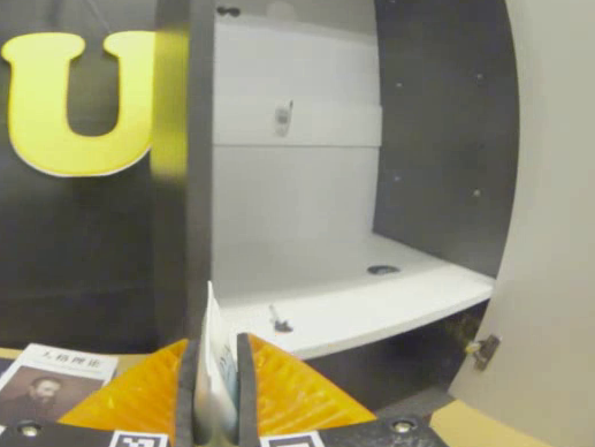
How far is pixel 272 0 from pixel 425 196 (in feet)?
1.379

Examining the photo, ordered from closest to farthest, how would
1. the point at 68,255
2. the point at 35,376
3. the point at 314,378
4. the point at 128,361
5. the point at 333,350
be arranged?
the point at 314,378 → the point at 333,350 → the point at 35,376 → the point at 68,255 → the point at 128,361

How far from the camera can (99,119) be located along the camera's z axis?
22.40 inches

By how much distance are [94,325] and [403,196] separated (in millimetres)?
645

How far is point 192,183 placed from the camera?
0.192 meters

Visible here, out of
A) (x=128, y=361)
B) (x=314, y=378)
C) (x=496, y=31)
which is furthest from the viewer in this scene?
(x=128, y=361)

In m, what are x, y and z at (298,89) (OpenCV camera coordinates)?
(0.008, -0.231, 0.530)

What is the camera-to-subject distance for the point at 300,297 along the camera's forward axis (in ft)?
1.293

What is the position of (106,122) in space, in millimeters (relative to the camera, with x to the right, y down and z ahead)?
(-344, -203, 576)

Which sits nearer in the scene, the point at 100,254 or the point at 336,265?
the point at 336,265

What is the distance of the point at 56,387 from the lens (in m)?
0.408

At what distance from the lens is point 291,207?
23.10 inches

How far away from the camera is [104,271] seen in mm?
622

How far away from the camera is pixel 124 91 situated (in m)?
0.564

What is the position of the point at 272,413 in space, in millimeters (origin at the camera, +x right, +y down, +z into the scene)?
(-4, 62, 93)

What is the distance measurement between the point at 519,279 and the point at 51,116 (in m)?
0.770

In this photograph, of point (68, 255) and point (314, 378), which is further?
point (68, 255)

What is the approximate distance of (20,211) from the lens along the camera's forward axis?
52.2 centimetres

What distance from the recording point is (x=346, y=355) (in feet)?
1.864

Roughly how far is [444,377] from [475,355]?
8.3 cm

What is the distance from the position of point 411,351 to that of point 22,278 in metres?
0.709

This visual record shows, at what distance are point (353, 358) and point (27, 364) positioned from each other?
52.2 centimetres

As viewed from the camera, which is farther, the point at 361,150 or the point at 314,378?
the point at 361,150
